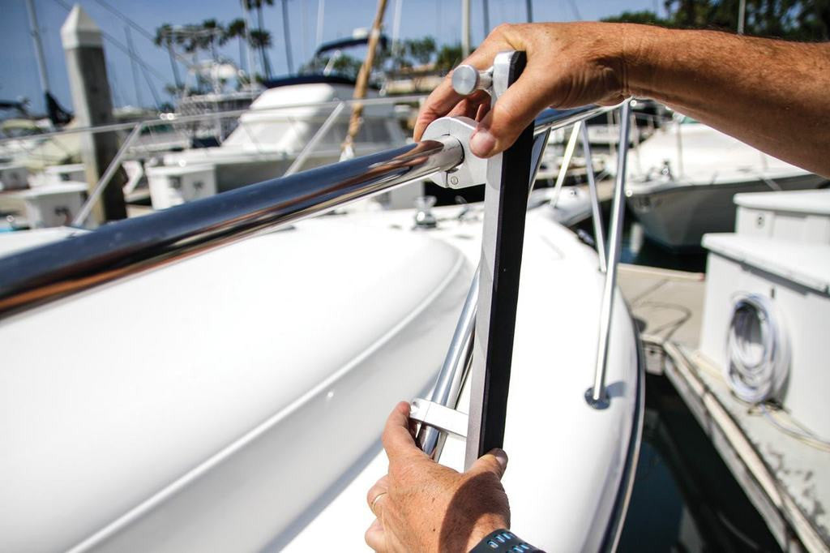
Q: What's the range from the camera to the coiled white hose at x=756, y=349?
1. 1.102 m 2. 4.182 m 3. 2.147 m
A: 3.
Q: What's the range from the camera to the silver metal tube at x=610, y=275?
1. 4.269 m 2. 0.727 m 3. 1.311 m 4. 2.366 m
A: 3.
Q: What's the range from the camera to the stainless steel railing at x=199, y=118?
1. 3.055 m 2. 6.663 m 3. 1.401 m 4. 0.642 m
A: 1.
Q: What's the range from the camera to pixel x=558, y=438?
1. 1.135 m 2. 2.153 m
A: 1.
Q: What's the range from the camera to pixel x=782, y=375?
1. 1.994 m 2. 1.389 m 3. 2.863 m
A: 1.
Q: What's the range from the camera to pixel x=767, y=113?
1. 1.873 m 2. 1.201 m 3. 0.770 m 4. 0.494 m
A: 3.
